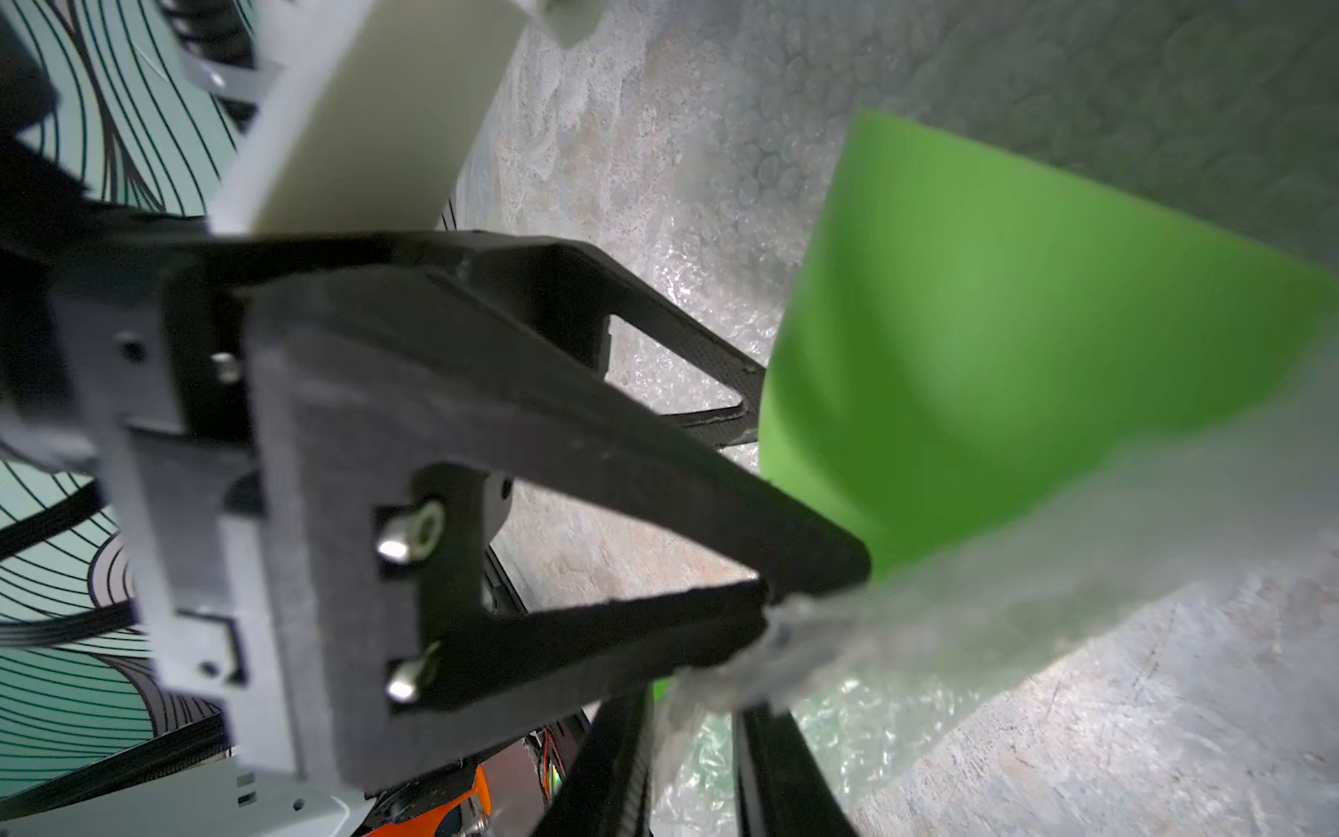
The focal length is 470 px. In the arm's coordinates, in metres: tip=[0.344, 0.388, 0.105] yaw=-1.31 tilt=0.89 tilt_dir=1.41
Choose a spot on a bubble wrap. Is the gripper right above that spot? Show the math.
Bubble wrap: pixel (662, 141)
Spot straight below the gripper: (900, 546)
Gap right in the image ~ -0.114 m
Gap up in the image ~ 0.148 m
Image right, in the arm's axes = (cos(yaw), sin(yaw)) = (cos(-1.31), sin(-1.31)) = (0.258, -0.966)
Image up, in the arm's axes = (-sin(yaw), cos(yaw)) = (0.966, 0.258)
Move = gap right * image right + gap up * image up = -0.114 * (0.258, -0.966) + 0.148 * (0.966, 0.258) = (0.114, 0.148) m
New position = tip + move = (0.344, 0.388) + (0.114, 0.148) = (0.458, 0.536) m
Distance to move = sqrt(0.114**2 + 0.148**2) = 0.187 m
Lined up (within 0.02 m)? 0.187 >= 0.02, so no
